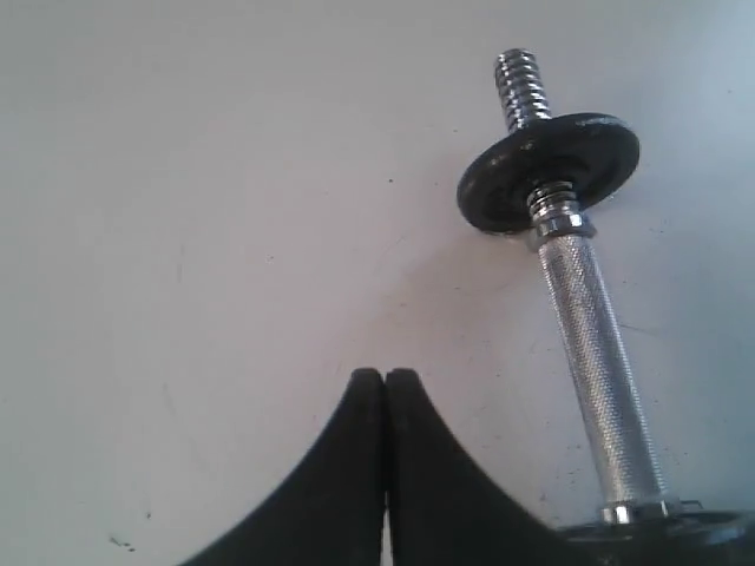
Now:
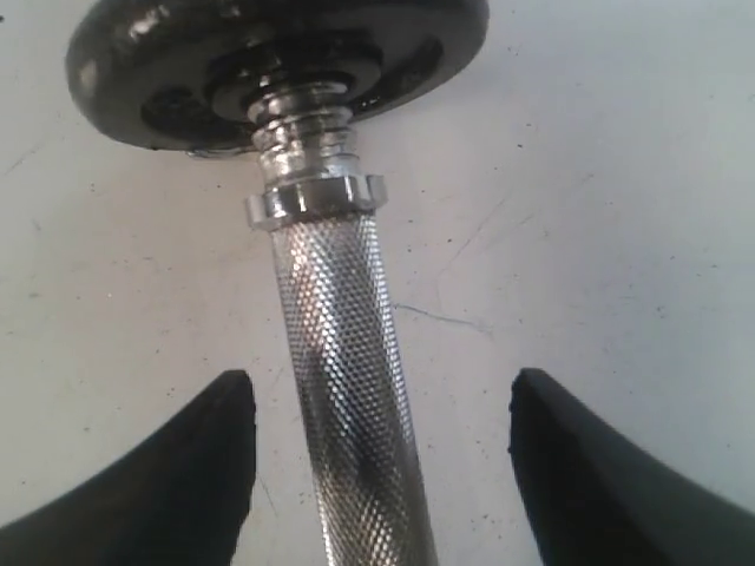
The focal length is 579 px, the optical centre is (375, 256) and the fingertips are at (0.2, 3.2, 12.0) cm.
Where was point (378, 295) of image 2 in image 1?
[596, 271]
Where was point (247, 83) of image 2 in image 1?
[527, 185]
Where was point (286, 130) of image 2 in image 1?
[545, 201]
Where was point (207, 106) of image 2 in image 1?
[506, 202]
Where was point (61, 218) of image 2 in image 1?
[417, 270]
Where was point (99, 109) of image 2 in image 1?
[469, 203]
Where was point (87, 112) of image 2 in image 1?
[461, 206]
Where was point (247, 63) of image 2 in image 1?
[527, 175]
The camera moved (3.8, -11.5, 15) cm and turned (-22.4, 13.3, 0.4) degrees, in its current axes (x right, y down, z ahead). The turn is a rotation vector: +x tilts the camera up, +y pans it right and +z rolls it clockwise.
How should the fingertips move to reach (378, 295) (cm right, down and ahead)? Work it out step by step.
Match in image 1: (596, 271)
Lens distortion: small
Without the rotation = (596, 271) rotated by (22.4, -13.3, -0.4) degrees = (460, 39)
Parallax in y = 39 - 295 = -256 px
Pixels from centre = 39 - 256 = -217 px
Depth = (focal length × move down - pixels from centre × move ahead) / parallax = (579 × (-11.5) - (-217) × 15) / (-256) = (-6658.5 - (-3255)) / (-256) = -3403.5 / (-256) = 13.3 cm
Right of the camera = (x - centre x) × depth / focal length = (378 - 375) × 13.3 / 579 = 0.1 cm
Down from the camera = (y - centre y) × depth / focal length = (295 - 256) × 13.3 / 579 = 0.9 cm
From the fingertips = (right, down, depth) - fingertips = (0.1, 0.9, 13.3) - (0.2, 3.2, 12.0) = (-0.1, -2.3, 1.3) cm
Between the fingers? no
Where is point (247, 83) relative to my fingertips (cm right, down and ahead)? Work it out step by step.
Match in image 1: (527, 185)
Lens distortion: small
Without the rotation = (527, 185) rotated by (22.4, -13.3, -0.4) degrees = (397, -64)
Parallax in x = 397 - 247 = 150 px
Pixels from centre = 397 - 375 = 22 px
Depth = (focal length × move right - pixels from centre × move ahead) / parallax = (579 × 3.8 - 22 × 15) / 150 = (2200.2 - 330) / 150 = 1870.2 / 150 = 12.5 cm
Right of the camera = (x - centre x) × depth / focal length = (247 - 375) × 12.5 / 579 = -2.8 cm
Down from the camera = (y - centre y) × depth / focal length = (83 - 256) × 12.5 / 579 = -3.7 cm
From the fingertips = (right, down, depth) - fingertips = (-2.8, -3.7, 12.5) - (0.2, 3.2, 12.0) = (-3.0, -6.9, 0.5) cm
Between the fingers? no
